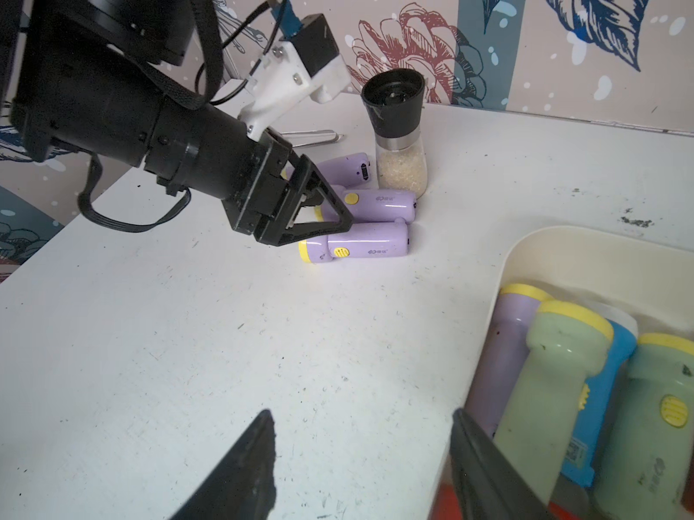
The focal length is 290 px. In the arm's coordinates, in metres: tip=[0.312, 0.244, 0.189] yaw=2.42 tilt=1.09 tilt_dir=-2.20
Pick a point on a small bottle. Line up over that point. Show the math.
Small bottle: at (392, 91)
Going straight down, the gripper lands at: (403, 459)
Gap right in the picture ≈ 0.020 m (measured parallel to the ground, though from here the point appears left of the landing spot)
Gap up in the picture ≈ 0.288 m
Picture right, in the arm's axes = (cos(yaw), sin(yaw)) = (cos(2.42), sin(2.42)) = (-0.751, 0.661)
Picture up, in the arm's axes = (-sin(yaw), cos(yaw)) = (-0.661, -0.751)
Move = gap right × picture right + gap up × picture up = 0.020 × (-0.751, 0.661) + 0.288 × (-0.661, -0.751) = (-0.205, -0.203) m
New position = tip + move = (0.312, 0.244) + (-0.205, -0.203) = (0.107, 0.041) m
Length of the move = √((-0.205)² + (-0.203)²) = 0.289 m
Lined up before moving (within 0.02 m)? 0.289 ≥ 0.02, so no
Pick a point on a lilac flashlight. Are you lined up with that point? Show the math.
Lilac flashlight: at (381, 239)
Going straight down, the gripper lands at: (403, 459)
Gap right in the picture ≈ -0.007 m
Gap up in the picture ≈ 0.184 m
Picture right, in the arm's axes = (cos(yaw), sin(yaw)) = (cos(2.42), sin(2.42)) = (-0.751, 0.661)
Picture up, in the arm's axes = (-sin(yaw), cos(yaw)) = (-0.661, -0.751)
Move = gap right × picture right + gap up × picture up = -0.007 × (-0.751, 0.661) + 0.184 × (-0.661, -0.751) = (-0.116, -0.143) m
New position = tip + move = (0.312, 0.244) + (-0.116, -0.143) = (0.196, 0.101) m
Length of the move = √((-0.116)² + (-0.143)²) = 0.184 m
Lined up (within 0.02 m)? 0.184 ≥ 0.02, so no
